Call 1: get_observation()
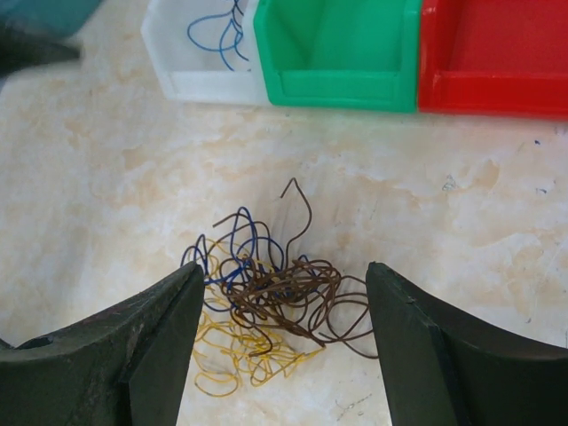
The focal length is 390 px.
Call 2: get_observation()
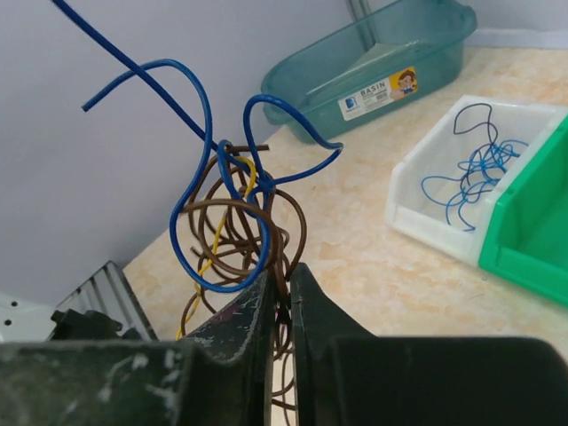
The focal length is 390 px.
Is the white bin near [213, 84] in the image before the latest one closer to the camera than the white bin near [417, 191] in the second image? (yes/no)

Yes

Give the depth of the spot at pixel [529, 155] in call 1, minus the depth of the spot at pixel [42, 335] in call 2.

-12cm

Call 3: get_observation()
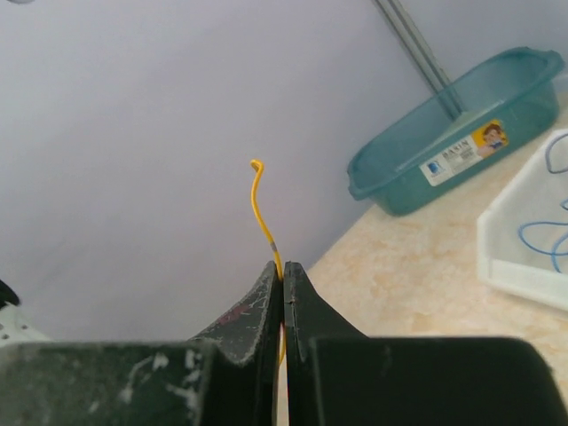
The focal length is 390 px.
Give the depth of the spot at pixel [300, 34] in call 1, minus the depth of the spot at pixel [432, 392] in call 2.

29cm

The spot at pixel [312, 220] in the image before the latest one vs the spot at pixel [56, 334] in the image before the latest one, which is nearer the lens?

The spot at pixel [56, 334] in the image before the latest one

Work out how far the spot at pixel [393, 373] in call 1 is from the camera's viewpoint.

Around 11cm

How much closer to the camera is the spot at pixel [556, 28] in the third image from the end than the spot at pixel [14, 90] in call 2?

30cm

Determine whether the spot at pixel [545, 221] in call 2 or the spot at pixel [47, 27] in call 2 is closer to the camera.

The spot at pixel [545, 221] in call 2

